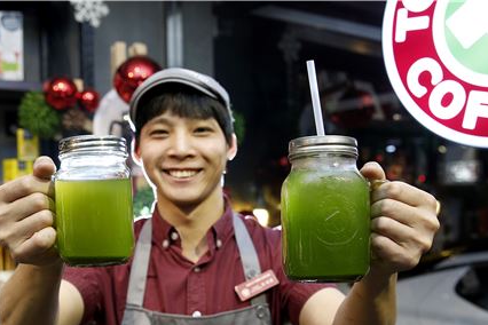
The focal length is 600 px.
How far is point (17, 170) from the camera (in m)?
2.887
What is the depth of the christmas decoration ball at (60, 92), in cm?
270.3
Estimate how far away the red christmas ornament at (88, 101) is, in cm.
280.5
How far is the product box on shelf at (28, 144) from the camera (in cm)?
288.5
